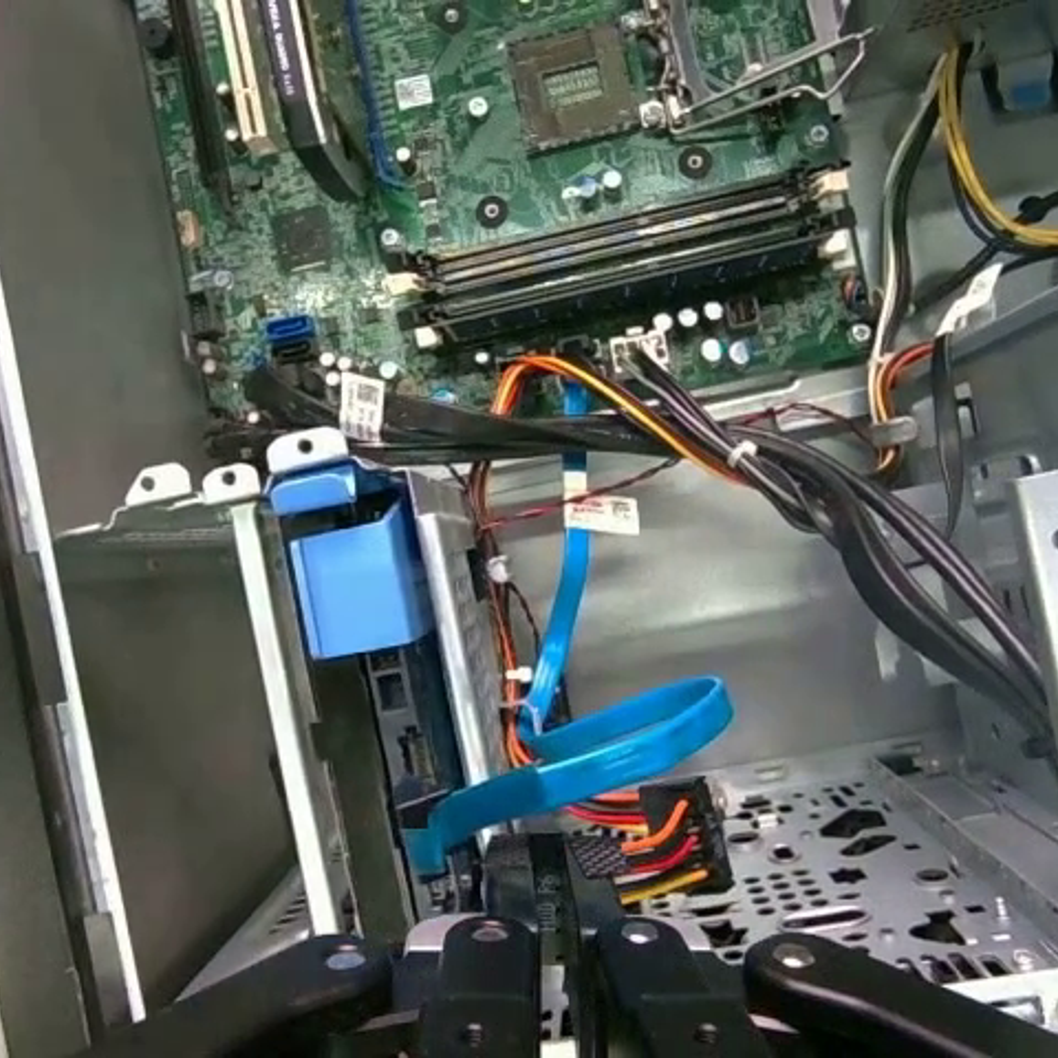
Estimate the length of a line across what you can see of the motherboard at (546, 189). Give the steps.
Real span ~ 24.4 cm
Endpoints: (176, 210), (843, 173)
Span in pixels = sqrt((843 - 176)**2 + (210 - 173)**2) = 668 px
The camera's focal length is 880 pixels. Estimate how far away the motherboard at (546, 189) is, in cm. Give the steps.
Depth = focal length * real span / span in pixels = 880 * 24.4 / 668 = 32.1 cm
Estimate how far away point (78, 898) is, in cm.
17.9
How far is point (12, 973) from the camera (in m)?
0.18
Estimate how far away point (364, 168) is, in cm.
30.6
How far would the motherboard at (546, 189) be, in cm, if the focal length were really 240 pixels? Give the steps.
Depth = focal length * real span / span in pixels = 240 * 24.4 / 668 = 8.8 cm
